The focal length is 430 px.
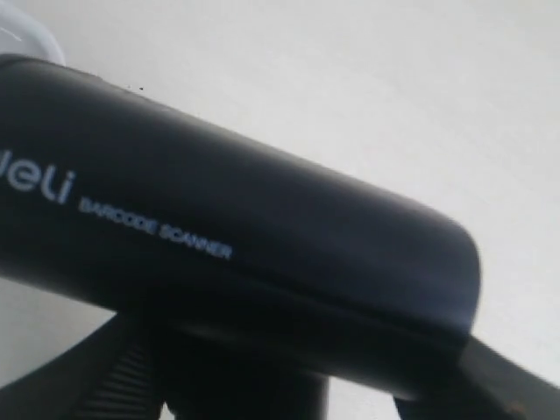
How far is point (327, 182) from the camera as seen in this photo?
0.084 metres

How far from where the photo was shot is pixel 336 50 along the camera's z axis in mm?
248

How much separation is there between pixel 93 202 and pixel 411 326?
59mm

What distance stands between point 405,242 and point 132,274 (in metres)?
0.050

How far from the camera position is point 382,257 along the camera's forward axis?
0.261ft

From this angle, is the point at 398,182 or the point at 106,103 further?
the point at 398,182

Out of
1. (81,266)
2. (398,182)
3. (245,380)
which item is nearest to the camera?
(81,266)

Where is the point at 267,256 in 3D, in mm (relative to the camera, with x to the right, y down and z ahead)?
(-2, 8, 75)

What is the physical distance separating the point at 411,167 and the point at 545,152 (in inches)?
3.74

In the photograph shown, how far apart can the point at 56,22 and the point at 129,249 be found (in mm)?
188

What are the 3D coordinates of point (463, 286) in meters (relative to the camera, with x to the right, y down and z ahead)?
(0.034, 0.014, 0.082)

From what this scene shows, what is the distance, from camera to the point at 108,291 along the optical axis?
0.078 metres

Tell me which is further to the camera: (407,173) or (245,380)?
(407,173)

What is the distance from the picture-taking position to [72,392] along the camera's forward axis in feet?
0.223

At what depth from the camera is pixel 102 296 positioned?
79mm

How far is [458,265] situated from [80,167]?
0.070 m

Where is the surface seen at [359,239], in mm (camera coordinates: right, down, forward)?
(15, 5, 79)

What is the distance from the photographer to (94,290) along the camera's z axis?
0.078 meters

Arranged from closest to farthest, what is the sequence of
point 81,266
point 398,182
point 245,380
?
point 81,266 → point 245,380 → point 398,182

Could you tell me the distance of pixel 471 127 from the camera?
10.39 inches

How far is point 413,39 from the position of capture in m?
0.262

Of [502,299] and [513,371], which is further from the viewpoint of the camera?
[502,299]

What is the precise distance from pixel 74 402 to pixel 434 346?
0.062 meters
